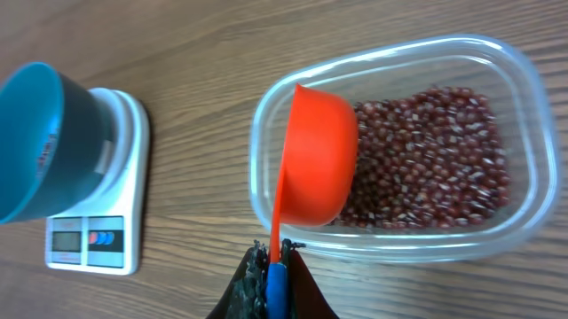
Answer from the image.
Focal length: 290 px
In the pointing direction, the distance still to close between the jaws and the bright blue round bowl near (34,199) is 13.9 cm.
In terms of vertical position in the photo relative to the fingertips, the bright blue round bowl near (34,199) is further up.
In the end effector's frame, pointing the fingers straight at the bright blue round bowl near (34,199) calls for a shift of 21.7 cm to the left and 6.6 cm down.
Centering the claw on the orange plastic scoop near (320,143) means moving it 1.6 cm to the right and 2.8 cm up.
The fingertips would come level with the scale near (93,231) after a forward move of 19.0 cm.
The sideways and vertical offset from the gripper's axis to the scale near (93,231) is 21.7 cm to the left and 14.2 cm down.
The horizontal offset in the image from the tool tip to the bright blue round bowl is 21.7 cm to the left.
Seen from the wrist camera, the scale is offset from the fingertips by 21.7 cm to the left.
